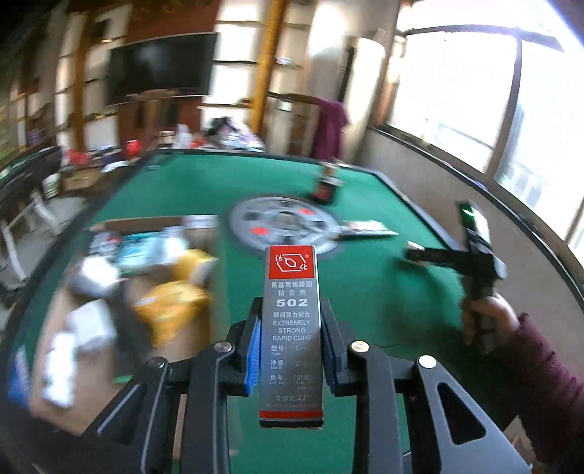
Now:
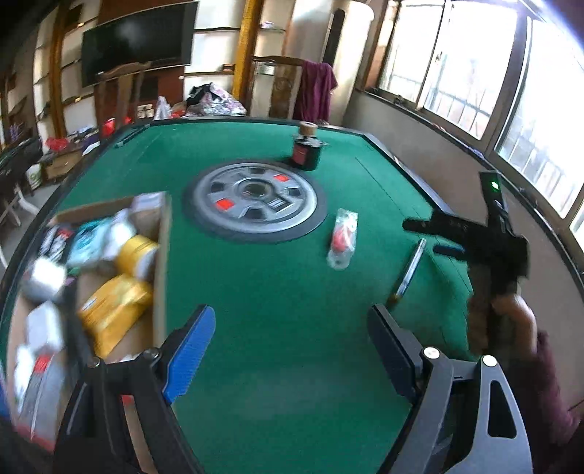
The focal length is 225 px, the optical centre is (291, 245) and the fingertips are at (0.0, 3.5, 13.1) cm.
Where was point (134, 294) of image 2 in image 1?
[192, 296]
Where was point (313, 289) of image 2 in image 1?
[340, 300]
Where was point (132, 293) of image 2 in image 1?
[190, 295]
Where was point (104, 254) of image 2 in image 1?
[158, 261]
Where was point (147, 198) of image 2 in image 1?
[198, 218]
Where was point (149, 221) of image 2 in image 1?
[202, 238]
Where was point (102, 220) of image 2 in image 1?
[151, 233]
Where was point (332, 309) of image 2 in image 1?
[356, 315]
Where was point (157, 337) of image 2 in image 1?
[218, 333]
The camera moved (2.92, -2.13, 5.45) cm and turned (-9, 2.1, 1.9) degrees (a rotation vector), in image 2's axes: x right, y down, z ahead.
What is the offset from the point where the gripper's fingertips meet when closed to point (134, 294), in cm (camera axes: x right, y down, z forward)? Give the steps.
In image 1: (192, 296)
Lens distortion: too large to triangulate
Depth ≈ 16.0 cm
Right of the camera ≈ -13.9 cm
Down from the camera ≈ 4.4 cm
From the fingertips = (right, down, depth) − fingertips = (-13.9, 4.4, 16.0) − (0.0, 3.5, 13.1) = (-13.9, 0.9, 2.9) cm
Is that point where the fingertips would close? no
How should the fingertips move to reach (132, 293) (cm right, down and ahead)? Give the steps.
In image 1: (190, 295)
Lens distortion: too large to triangulate
Depth ≈ 16.0 cm
Right of the camera ≈ -14.1 cm
Down from the camera ≈ 4.3 cm
From the fingertips = (right, down, depth) − fingertips = (-14.1, 4.3, 16.0) − (0.0, 3.5, 13.1) = (-14.1, 0.8, 2.9) cm
Is that point where the fingertips would close? no
